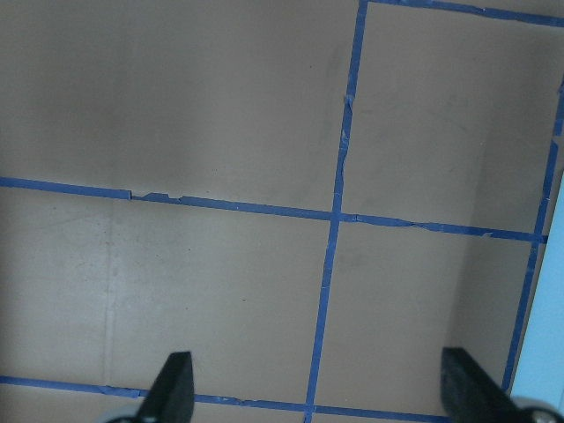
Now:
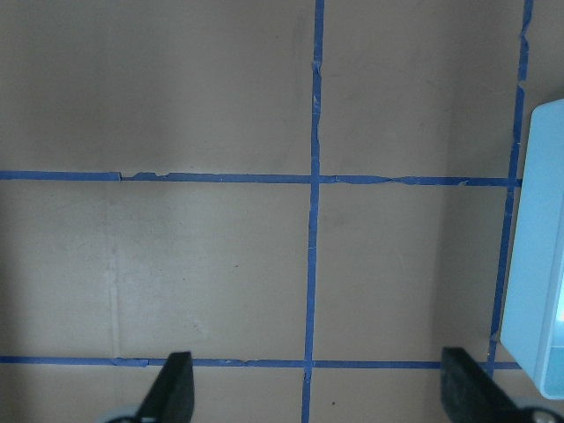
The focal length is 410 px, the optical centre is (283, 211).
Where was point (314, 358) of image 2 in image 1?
[315, 403]
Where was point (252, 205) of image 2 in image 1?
[267, 238]
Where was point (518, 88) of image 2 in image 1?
[552, 143]
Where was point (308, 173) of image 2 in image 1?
[329, 209]
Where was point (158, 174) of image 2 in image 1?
[171, 197]
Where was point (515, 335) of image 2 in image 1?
[529, 397]
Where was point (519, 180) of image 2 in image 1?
[544, 236]
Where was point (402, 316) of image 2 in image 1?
[411, 366]
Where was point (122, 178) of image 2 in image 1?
[132, 197]
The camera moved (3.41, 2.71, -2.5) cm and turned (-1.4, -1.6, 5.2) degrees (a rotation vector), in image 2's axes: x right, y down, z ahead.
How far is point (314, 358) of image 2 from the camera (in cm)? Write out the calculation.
Same point in image 1: (315, 403)
Lens distortion: small
With the camera's turn undone = (315, 403) rotated by (1.4, 1.6, -5.2) degrees = (343, 387)
Shift in x = 343 - 314 = 29 px
Pixels from centre = 343 - 283 = 60 px
Depth = (focal length * move right - pixels from centre * move ahead) / shift = (410 * 3.41 - 60 * (-2.5)) / 29 = (1398.1 - (-150)) / 29 = 1548.1 / 29 = 53.4 cm
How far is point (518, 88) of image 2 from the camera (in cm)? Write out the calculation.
Same point in image 1: (552, 143)
Lens distortion: small
With the camera's turn undone = (552, 143) rotated by (1.4, 1.6, -5.2) degrees = (562, 106)
Shift in x = 562 - 518 = 44 px
Pixels from centre = 562 - 283 = 279 px
Depth = (focal length * move right - pixels from centre * move ahead) / shift = (410 * 3.41 - 279 * (-2.5)) / 44 = (1398.1 - (-697.5)) / 44 = 2095.6 / 44 = 47.6 cm
